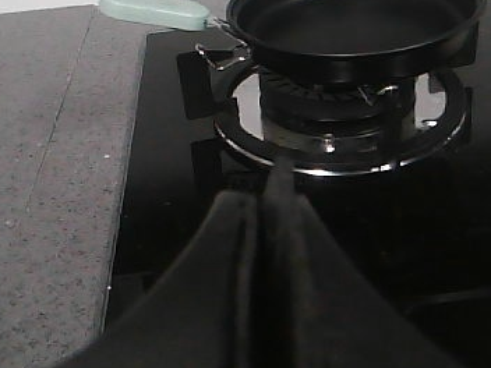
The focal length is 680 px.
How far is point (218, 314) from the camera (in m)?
0.077
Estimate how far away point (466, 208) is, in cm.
38.5
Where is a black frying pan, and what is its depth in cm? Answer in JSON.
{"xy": [349, 20], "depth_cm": 49.7}
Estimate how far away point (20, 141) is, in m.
0.496
